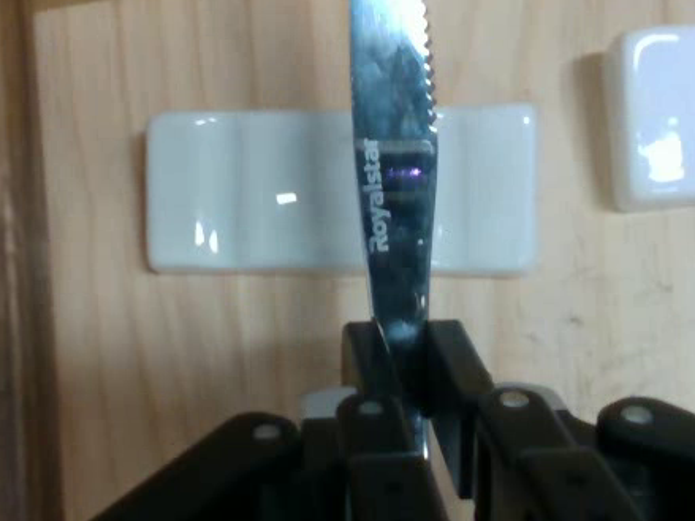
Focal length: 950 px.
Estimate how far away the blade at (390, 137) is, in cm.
17.8
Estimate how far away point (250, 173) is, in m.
0.254
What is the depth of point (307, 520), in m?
0.142
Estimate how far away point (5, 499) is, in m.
0.164
